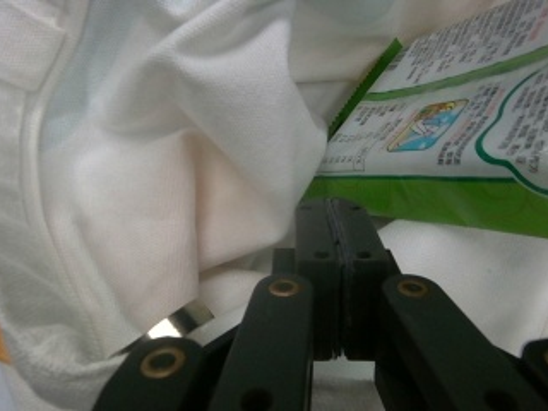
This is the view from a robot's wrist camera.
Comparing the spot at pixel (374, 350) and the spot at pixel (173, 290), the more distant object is the spot at pixel (173, 290).
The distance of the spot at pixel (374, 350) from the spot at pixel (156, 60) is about 104 mm.
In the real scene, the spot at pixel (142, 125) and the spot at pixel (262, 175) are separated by 60 mm, point to point.
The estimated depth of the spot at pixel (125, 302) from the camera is 98 mm.
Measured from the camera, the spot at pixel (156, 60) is 118 mm away.
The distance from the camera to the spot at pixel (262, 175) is 100 mm.
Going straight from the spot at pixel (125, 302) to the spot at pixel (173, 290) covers 12 mm.
